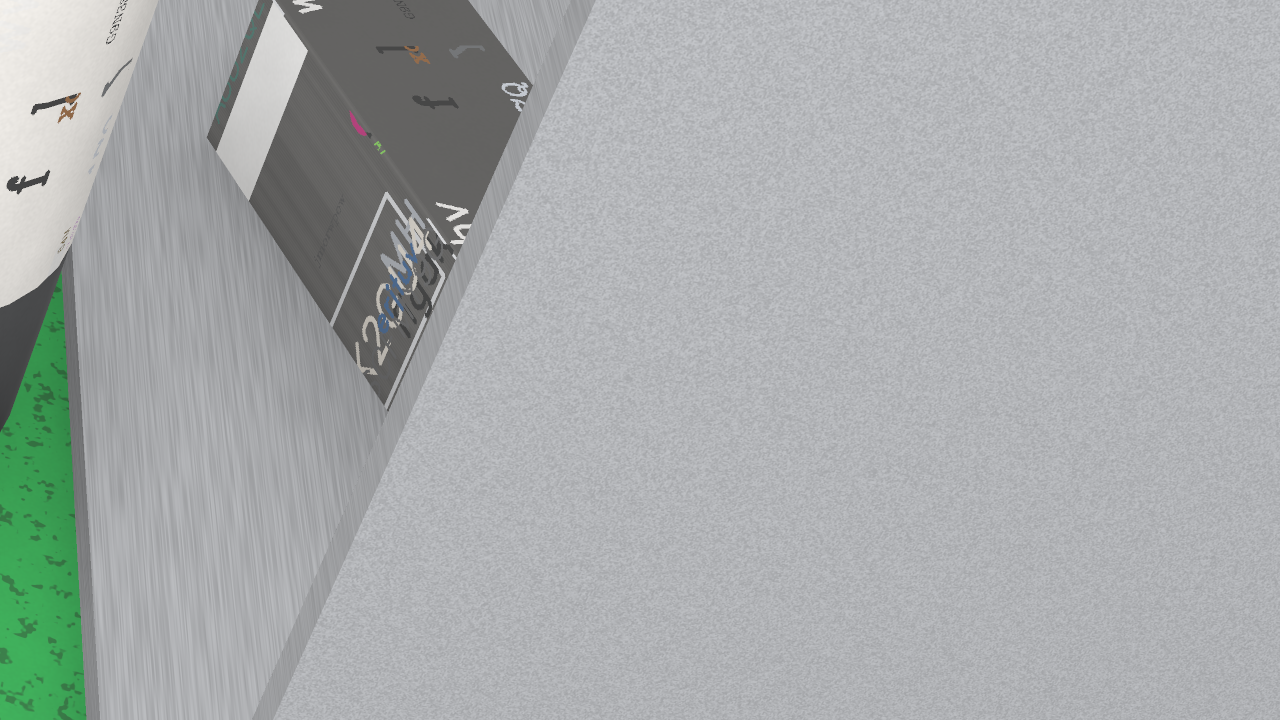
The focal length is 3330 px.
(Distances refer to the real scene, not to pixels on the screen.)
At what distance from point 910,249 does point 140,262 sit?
0.839 feet

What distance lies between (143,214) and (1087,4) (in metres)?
0.293

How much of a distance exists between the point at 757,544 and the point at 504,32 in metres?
0.326

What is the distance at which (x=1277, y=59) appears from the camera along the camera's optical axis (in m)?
0.394

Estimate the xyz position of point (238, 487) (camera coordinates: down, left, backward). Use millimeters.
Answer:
(22, 71, -587)

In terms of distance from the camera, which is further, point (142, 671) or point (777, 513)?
point (142, 671)

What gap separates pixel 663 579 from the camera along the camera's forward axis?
434 millimetres

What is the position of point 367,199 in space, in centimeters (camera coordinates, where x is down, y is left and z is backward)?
(-3.0, 5.1, -61.9)

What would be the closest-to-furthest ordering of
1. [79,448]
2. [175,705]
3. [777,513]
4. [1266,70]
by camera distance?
[1266,70]
[777,513]
[175,705]
[79,448]

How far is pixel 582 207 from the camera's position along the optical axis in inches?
15.41

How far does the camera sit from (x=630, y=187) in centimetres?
39.1

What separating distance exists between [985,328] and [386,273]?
0.221 meters

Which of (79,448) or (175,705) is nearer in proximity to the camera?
(175,705)

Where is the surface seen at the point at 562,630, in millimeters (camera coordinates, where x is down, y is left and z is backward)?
(35, 10, -437)

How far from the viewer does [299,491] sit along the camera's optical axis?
593 millimetres

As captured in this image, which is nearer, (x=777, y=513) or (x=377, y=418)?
(x=777, y=513)

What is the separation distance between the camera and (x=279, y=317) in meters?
0.629

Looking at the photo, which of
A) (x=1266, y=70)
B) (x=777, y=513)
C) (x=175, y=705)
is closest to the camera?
(x=1266, y=70)

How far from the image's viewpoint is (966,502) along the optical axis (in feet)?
1.423

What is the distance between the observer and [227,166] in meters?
0.658

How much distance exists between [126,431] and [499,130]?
3.83 inches

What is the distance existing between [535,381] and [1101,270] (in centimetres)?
7.1

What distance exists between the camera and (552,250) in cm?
39.5
